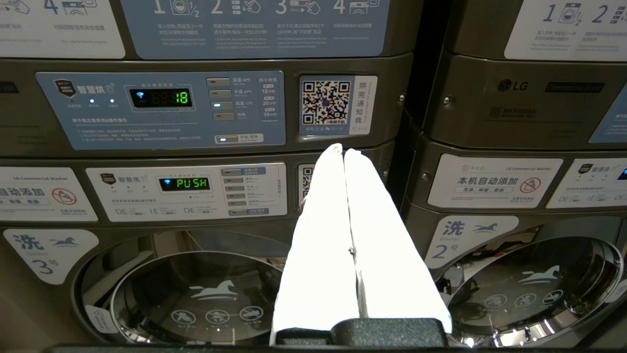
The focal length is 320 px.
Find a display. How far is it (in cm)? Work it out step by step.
Position in the image: (173, 97)
Edges: (132, 98), (190, 97)
Apparent size = √((190 - 132)² + (98 - 97)²) = 58 px
Real size ≈ 6.8 cm
Distance from the camera = focal length · real size / apparent size = 320 · 6.8 / 58 = 37.5 cm
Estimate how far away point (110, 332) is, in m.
0.693
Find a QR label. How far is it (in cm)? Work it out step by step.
Position in the image: (325, 93)
Edges: (302, 102), (349, 102)
Apparent size = 349 - 302 = 47 px
Real size ≈ 6.1 cm
Distance from the camera = focal length · real size / apparent size = 320 · 6.1 / 47 = 41.5 cm
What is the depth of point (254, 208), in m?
0.504
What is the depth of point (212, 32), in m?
0.345
